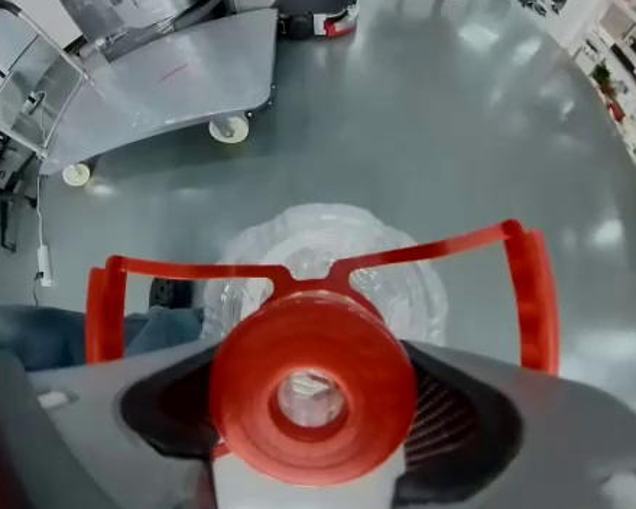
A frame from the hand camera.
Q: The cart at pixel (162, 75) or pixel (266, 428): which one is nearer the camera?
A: Pixel (266, 428)
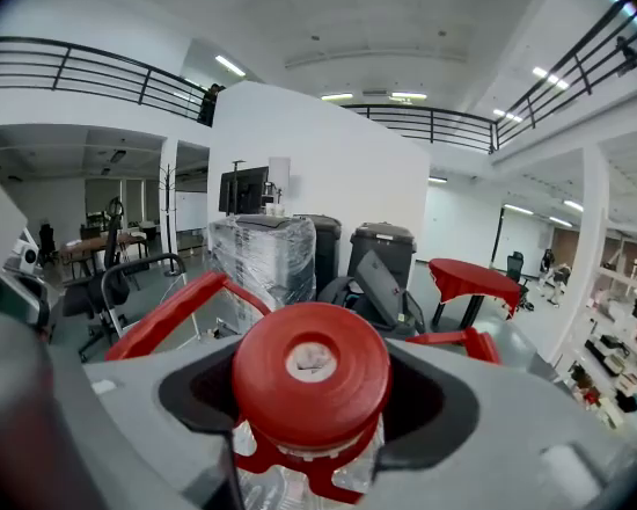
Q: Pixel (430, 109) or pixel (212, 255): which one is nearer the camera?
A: Pixel (212, 255)
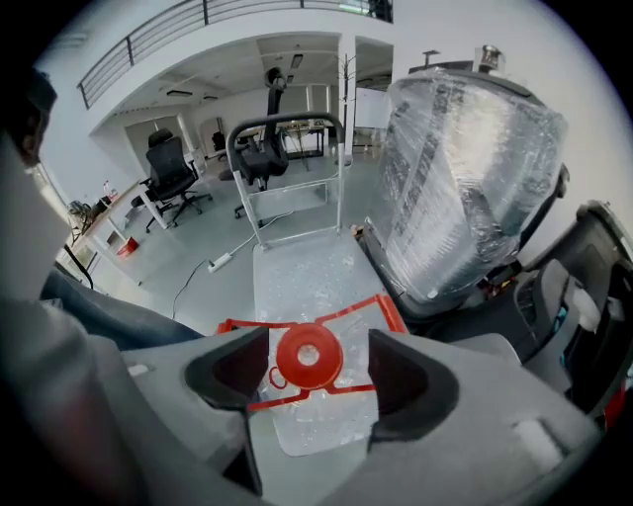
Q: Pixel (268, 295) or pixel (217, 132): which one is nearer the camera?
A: Pixel (268, 295)
